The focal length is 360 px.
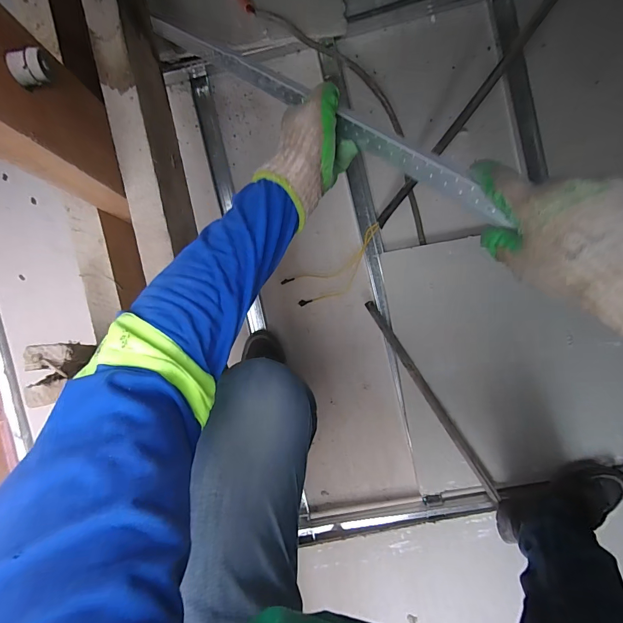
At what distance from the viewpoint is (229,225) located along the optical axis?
322mm

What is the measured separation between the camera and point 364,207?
91.4cm

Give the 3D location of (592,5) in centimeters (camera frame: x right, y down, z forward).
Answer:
(66.9, -72.7, 85.4)

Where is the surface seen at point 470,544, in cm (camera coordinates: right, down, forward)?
(39.7, 58.1, 89.6)

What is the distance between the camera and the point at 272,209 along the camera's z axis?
33.0cm

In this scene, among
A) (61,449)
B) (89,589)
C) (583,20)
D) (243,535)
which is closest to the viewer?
(89,589)

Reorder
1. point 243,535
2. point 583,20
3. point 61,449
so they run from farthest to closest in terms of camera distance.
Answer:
point 583,20
point 243,535
point 61,449

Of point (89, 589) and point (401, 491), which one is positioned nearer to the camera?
point (89, 589)

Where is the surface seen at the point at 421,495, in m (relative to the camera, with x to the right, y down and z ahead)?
(0.279, 0.468, 0.913)

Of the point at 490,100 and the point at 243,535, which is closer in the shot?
the point at 243,535

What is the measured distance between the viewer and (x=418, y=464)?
91.1 cm

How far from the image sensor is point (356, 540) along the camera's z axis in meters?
0.91

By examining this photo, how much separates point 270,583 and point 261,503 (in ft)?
0.29

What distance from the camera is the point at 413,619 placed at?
90.0cm

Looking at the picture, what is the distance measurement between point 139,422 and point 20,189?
1.03 meters

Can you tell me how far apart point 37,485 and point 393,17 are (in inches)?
44.54

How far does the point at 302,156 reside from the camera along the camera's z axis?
1.148 ft

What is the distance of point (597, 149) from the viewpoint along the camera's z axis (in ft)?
3.08

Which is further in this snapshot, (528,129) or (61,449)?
(528,129)

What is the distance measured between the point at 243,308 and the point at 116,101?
1.109ft

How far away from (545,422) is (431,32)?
988mm

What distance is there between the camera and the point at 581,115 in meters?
0.94

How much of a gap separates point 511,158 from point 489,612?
112.2 cm
